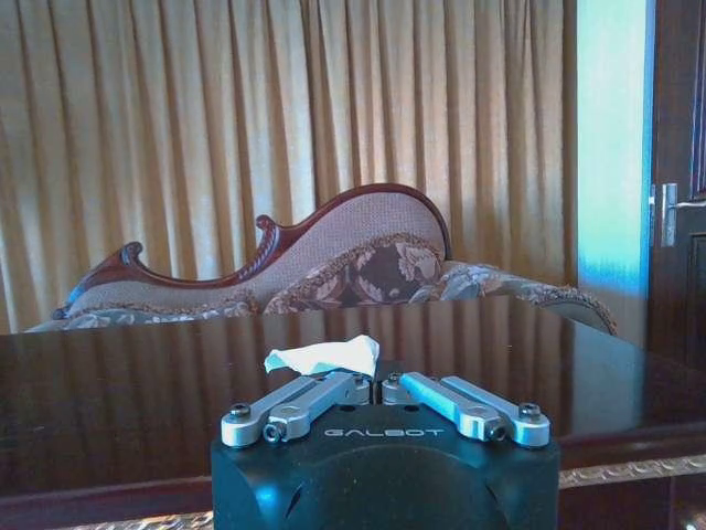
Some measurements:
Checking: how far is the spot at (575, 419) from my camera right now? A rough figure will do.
Its depth is about 1 foot.

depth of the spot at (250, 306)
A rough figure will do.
About 6 feet from the camera.

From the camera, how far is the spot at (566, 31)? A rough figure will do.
8 feet or so.

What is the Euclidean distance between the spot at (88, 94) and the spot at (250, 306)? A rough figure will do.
It's about 5 feet.

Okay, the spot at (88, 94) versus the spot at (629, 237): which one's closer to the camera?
That's the spot at (629, 237).

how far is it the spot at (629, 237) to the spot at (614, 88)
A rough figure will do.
Straight line: 2 feet.

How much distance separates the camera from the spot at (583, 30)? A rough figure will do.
Depth: 7 feet.

